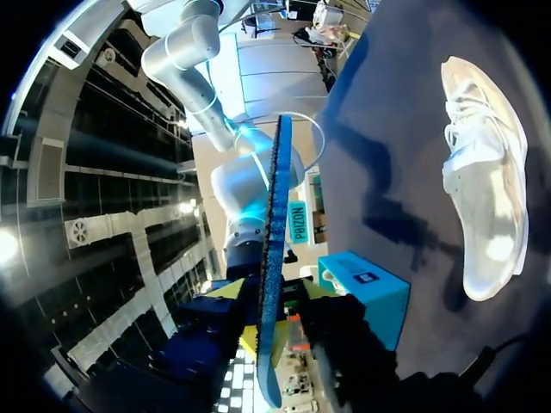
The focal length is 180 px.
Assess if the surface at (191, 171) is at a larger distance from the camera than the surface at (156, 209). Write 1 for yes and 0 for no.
1
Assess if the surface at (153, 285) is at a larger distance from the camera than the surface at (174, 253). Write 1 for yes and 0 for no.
0
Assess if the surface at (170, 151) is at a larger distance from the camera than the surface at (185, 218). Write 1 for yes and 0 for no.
0
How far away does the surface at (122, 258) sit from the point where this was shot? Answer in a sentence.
The surface at (122, 258) appears at a camera distance of 12.0 ft.
